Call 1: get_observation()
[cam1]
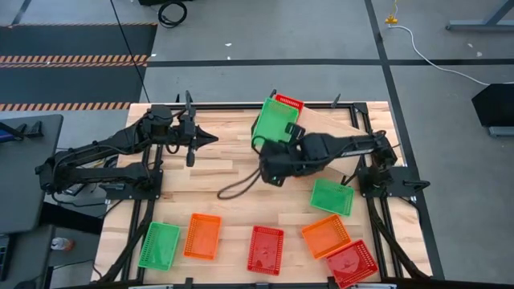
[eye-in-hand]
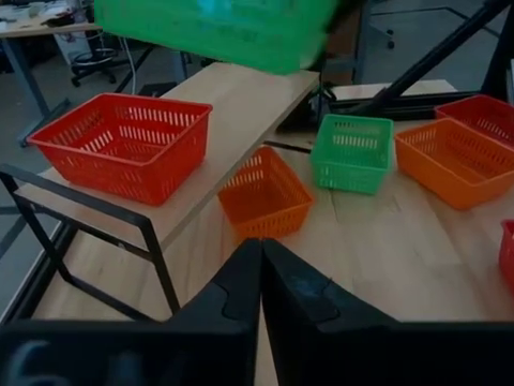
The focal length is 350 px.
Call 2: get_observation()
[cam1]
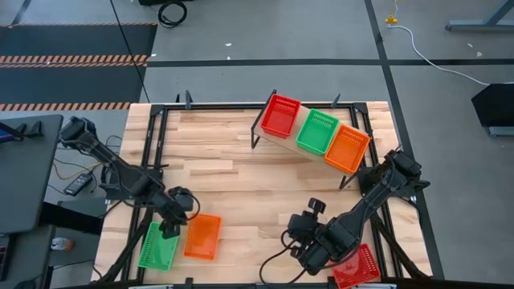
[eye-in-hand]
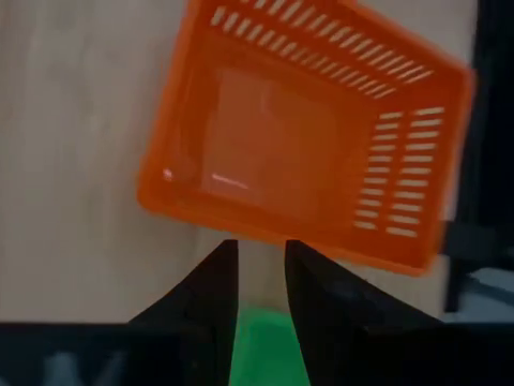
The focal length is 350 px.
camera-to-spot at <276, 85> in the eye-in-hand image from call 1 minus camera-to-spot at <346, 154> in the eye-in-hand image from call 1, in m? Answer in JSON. {"estimate_m": -0.104}
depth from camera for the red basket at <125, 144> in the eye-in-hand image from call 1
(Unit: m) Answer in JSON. {"estimate_m": 0.412}
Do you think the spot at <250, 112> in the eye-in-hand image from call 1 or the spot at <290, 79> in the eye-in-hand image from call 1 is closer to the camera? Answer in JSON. {"estimate": "spot at <250, 112> in the eye-in-hand image from call 1"}
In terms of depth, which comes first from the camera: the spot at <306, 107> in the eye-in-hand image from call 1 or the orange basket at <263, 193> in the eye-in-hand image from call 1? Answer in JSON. {"estimate": "orange basket at <263, 193> in the eye-in-hand image from call 1"}
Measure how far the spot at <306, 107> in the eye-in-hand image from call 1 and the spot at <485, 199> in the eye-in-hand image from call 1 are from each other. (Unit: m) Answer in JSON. {"estimate_m": 0.350}
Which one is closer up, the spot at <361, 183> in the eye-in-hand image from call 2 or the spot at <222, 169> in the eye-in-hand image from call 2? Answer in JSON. {"estimate": "spot at <222, 169> in the eye-in-hand image from call 2"}
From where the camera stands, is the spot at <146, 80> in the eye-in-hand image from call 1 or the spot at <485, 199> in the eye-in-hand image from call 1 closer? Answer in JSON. {"estimate": "spot at <485, 199> in the eye-in-hand image from call 1"}
